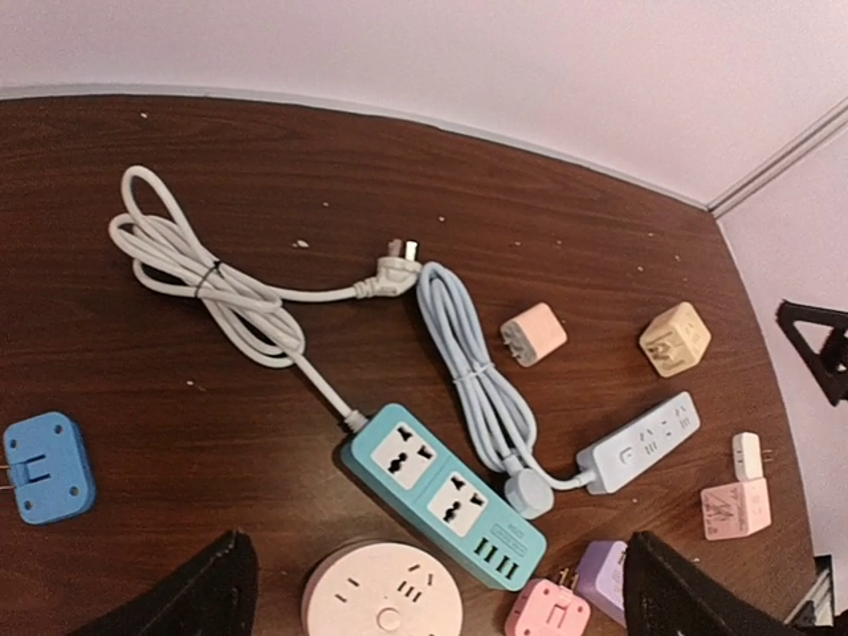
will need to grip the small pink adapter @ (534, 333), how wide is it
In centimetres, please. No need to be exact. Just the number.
5

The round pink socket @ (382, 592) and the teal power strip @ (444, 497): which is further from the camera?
teal power strip

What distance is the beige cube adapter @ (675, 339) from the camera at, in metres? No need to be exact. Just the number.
0.43

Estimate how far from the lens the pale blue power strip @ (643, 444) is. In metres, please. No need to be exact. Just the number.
0.38

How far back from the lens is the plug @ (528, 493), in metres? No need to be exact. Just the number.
0.30

